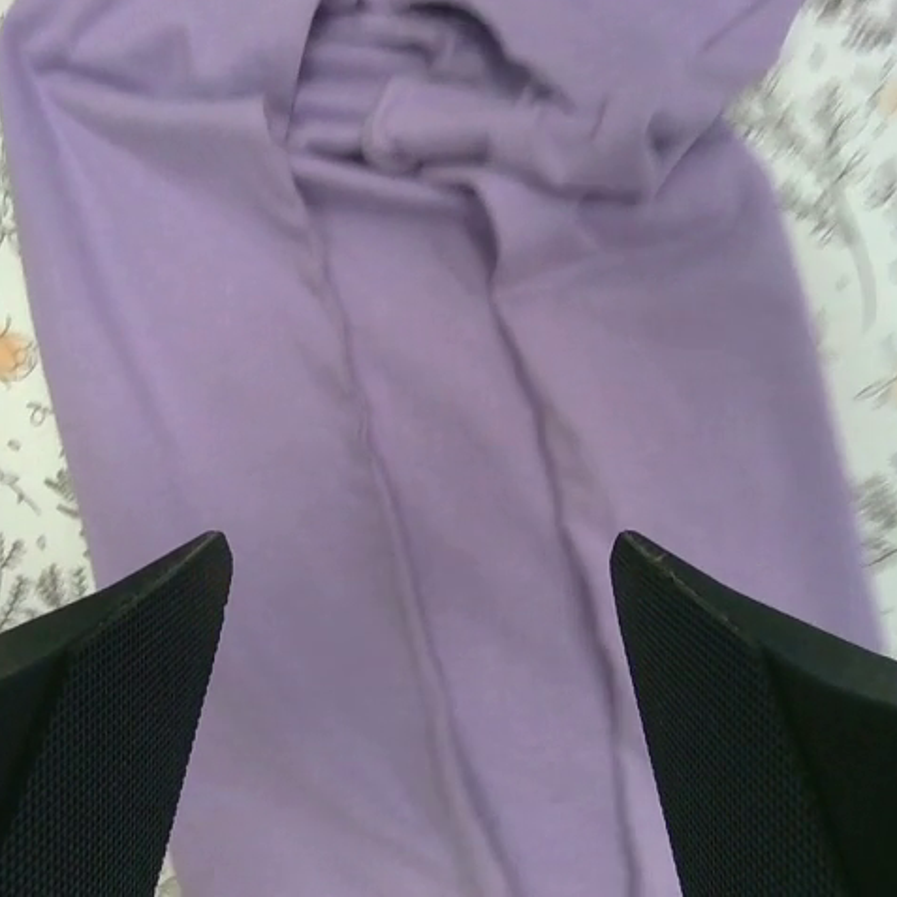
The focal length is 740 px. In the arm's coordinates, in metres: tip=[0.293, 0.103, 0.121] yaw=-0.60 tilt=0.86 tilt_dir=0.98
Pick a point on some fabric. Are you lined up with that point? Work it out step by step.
Fabric: pixel (414, 286)
Where the gripper would land if lowered vertically: (427, 506)
Offset right in the image ~ -0.004 m
Offset up in the image ~ 0.075 m
Image right, in the arm's axes = (cos(yaw), sin(yaw)) = (cos(-0.60), sin(-0.60)) = (0.825, -0.565)
Image up, in the arm's axes = (-sin(yaw), cos(yaw)) = (0.565, 0.825)
Move = offset right * image right + offset up * image up = -0.004 * (0.825, -0.565) + 0.075 * (0.565, 0.825) = (0.039, 0.064) m
New position = tip + move = (0.293, 0.103) + (0.039, 0.064) = (0.332, 0.167) m
Length of the move = sqrt(0.039**2 + 0.064**2) = 0.075 m
Lined up (within 0.02 m)? 0.075 >= 0.02, so no
